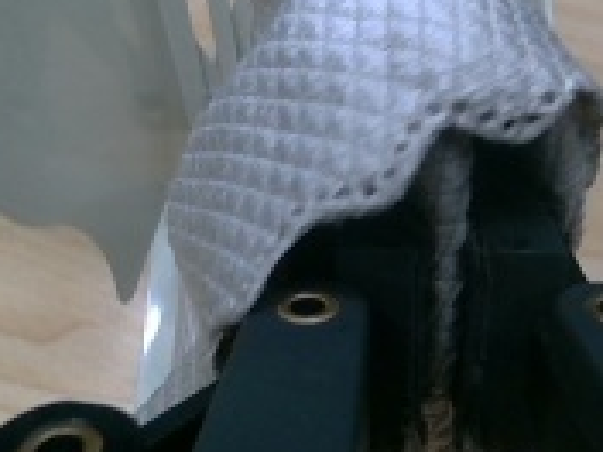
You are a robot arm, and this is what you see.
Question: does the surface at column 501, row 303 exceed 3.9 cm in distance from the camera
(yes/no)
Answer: yes

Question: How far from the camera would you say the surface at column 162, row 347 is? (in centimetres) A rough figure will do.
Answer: It's roughly 25 cm from the lens.

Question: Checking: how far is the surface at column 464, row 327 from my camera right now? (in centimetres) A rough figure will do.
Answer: Somewhere near 9 cm.

